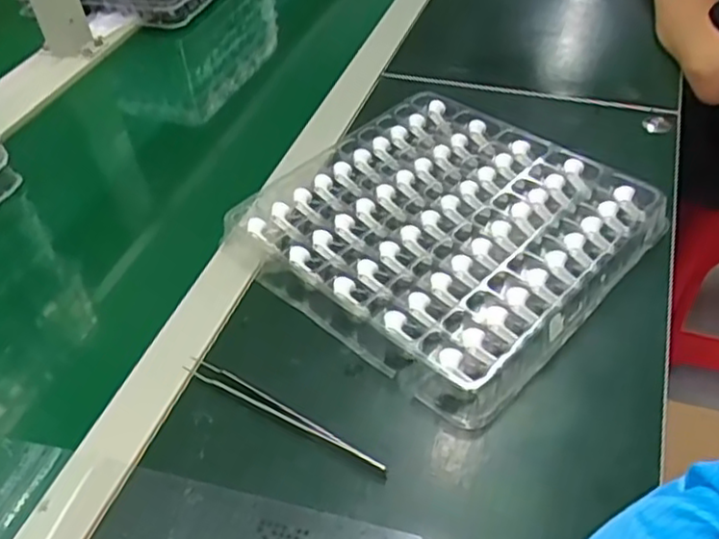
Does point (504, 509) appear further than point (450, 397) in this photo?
No

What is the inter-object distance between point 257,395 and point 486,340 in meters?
0.152

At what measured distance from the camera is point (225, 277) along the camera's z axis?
0.525 metres

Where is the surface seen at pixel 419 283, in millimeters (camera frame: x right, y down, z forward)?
(43, 10, 484)

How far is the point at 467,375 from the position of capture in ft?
1.404

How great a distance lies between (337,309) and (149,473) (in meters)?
0.165

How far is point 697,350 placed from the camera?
1.189 meters

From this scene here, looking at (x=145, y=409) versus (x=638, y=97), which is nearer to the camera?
(x=145, y=409)

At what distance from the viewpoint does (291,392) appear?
0.444 m

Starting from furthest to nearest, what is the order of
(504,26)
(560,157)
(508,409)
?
(504,26) > (560,157) > (508,409)

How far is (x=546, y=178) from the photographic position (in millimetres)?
550

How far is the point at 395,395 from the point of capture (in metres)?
0.445

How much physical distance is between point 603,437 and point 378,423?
0.137 m

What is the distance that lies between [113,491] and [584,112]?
523mm

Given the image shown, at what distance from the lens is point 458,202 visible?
0.536 meters

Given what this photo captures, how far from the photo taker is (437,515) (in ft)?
1.253

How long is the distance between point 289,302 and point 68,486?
189 millimetres

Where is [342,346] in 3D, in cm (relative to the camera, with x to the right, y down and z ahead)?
(-1.2, 5.3, 47.3)

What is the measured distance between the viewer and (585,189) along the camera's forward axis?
1.812 feet

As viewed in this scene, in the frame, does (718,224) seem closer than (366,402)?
No

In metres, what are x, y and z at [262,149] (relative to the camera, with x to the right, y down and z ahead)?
(-0.268, -0.331, 1.873)

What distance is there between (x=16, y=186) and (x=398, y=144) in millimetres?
366

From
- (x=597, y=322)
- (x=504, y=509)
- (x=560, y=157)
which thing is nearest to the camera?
(x=504, y=509)
